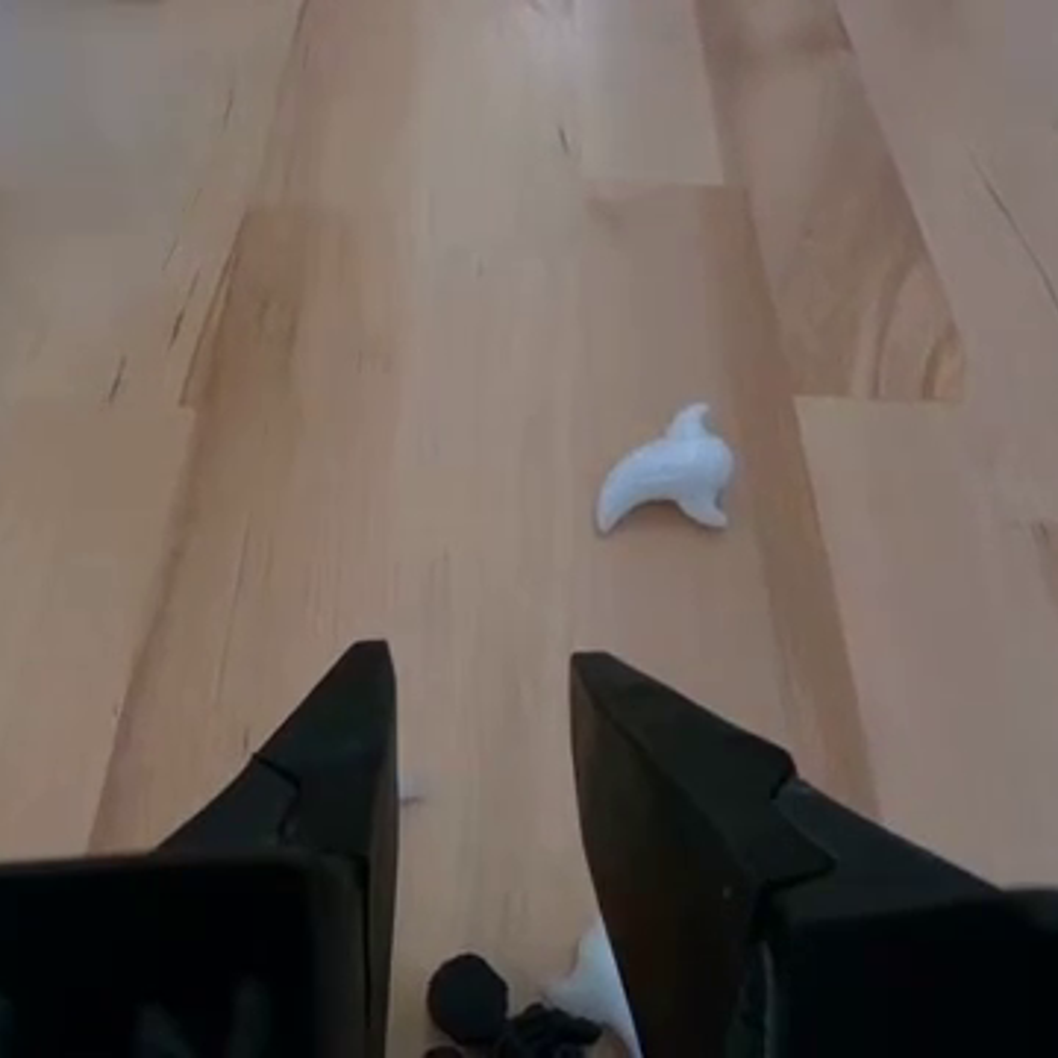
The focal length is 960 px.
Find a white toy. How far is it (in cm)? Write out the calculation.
Position in the image: (680, 471)
Edge pixels: (612, 470), (733, 464)
Span in pixels = sqrt((733 - 612)**2 + (470 - 464)**2) = 121 px
Real span ~ 2.5 cm
Distance from the camera = focal length * real span / span in pixels = 960 * 2.5 / 121 = 19.8 cm
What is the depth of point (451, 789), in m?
0.170
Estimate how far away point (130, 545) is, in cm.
19.8
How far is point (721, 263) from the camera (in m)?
0.250
